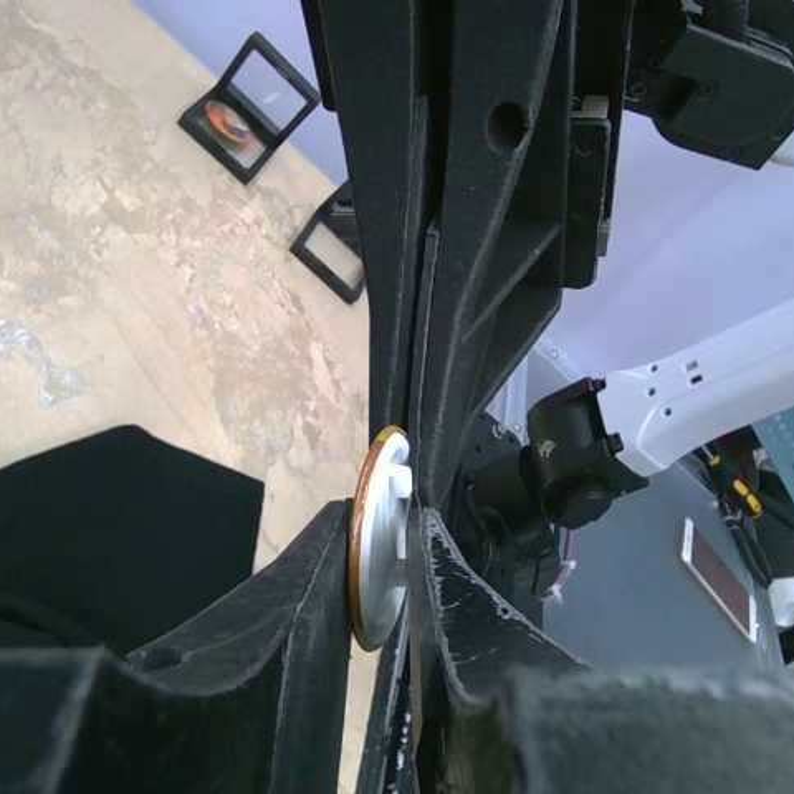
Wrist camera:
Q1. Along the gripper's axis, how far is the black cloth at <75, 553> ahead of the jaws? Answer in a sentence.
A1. For the fingertips to be even with the black cloth at <75, 553>, the arm must advance 9.4 cm.

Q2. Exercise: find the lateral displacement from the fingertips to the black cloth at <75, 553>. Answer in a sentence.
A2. With respect to the gripper tips, the lateral displacement of the black cloth at <75, 553> is 15.9 cm to the left.

